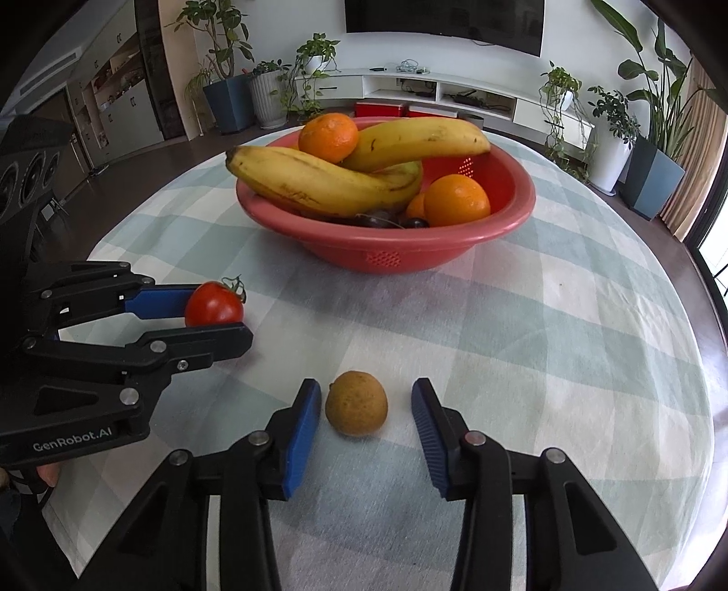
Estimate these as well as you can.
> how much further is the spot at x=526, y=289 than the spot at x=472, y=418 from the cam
The spot at x=526, y=289 is 1.7 inches farther back.
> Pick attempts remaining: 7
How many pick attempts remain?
7 pick attempts.
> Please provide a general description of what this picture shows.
A table with a checked cloth holds a red basin of bananas and orange citrus fruit, while one gripper holds a small tomato and another is positioned around a small brown round fruit, with potted plants and a television in the background.
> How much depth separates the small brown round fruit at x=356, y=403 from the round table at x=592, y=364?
Depth difference is 0.9 inches.
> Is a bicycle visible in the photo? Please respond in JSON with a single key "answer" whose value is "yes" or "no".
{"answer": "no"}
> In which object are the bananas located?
In the red basin.
